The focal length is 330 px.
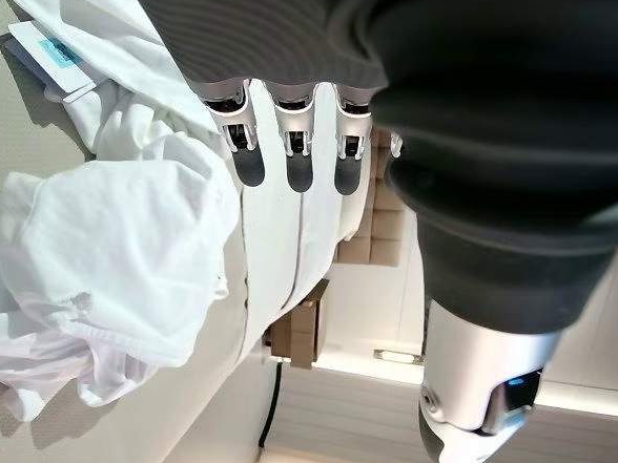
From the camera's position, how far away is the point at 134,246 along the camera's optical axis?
22.1 cm

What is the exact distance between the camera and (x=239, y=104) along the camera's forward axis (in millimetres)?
130

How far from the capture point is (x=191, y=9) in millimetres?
76

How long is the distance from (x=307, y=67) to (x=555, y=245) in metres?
0.069

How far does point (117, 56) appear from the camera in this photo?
26.1 centimetres

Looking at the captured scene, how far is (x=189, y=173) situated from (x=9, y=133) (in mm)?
107

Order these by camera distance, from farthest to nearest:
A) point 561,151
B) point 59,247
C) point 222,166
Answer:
point 222,166
point 59,247
point 561,151

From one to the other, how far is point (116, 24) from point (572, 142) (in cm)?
30.3

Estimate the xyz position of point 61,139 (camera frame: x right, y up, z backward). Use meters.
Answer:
(-0.177, 0.066, -0.248)

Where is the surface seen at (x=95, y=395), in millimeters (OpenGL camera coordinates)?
(-154, -119, -234)

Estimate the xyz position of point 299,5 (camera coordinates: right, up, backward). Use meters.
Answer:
(-0.002, 0.044, -0.068)

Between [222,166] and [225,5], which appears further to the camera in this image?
[222,166]

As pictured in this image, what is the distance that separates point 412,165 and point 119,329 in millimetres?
219

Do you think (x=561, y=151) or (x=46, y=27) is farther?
(x=46, y=27)

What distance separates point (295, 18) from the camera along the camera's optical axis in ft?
0.232

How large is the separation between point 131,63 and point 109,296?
180mm

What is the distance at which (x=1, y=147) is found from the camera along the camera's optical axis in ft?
0.700

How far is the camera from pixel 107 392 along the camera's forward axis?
0.772 ft

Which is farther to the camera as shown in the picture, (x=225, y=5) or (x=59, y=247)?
(x=59, y=247)

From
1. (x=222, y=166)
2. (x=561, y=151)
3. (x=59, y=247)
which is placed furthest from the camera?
(x=222, y=166)

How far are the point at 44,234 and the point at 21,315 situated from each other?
0.175 feet

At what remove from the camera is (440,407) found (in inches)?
4.16

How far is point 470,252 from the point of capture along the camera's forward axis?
0.233 ft
